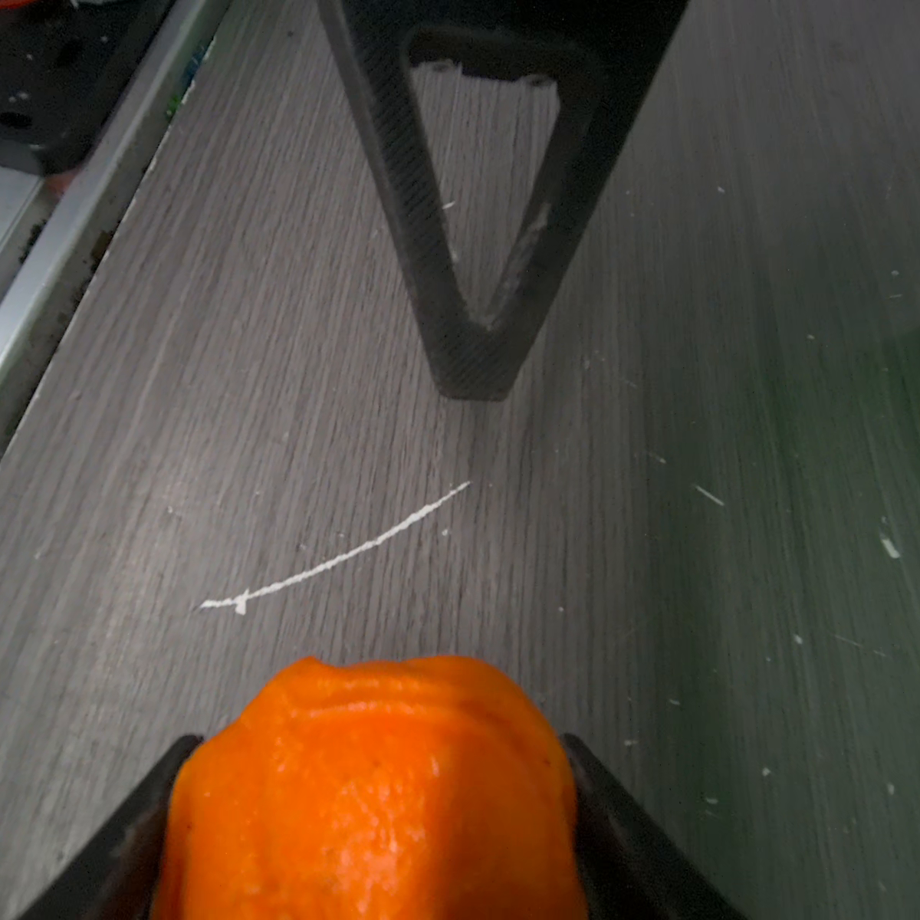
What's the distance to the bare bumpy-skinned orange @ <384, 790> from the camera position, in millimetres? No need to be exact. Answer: Approx. 67 millimetres
